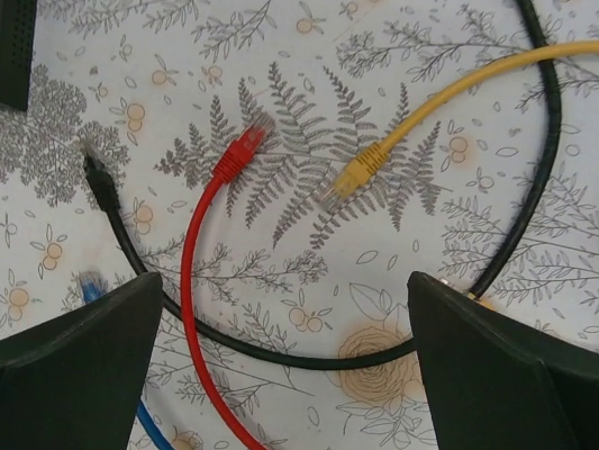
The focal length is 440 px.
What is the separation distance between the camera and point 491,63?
0.753 feet

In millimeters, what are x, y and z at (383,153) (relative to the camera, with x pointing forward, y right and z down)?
(230, 43, -37)

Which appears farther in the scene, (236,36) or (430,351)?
(236,36)

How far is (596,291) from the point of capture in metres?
0.22

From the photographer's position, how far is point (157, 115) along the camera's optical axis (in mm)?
252

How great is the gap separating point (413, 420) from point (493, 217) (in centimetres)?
11.4

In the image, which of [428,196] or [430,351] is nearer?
[430,351]

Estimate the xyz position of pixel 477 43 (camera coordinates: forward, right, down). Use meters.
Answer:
(0.233, 0.093, -0.095)

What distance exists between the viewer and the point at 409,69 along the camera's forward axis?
23.7cm

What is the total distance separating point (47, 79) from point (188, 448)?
23.3 centimetres

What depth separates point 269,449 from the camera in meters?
0.24

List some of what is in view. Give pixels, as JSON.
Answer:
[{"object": "yellow cable", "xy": [434, 104]}, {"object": "black cable", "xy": [310, 361]}, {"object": "red cable", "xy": [189, 249]}]

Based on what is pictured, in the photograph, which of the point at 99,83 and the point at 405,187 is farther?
the point at 99,83

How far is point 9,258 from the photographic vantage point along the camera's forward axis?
0.857 feet

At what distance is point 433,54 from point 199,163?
0.459ft

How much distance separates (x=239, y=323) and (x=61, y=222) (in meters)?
0.12

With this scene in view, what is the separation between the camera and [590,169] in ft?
0.74

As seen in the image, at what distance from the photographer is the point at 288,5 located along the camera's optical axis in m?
0.24
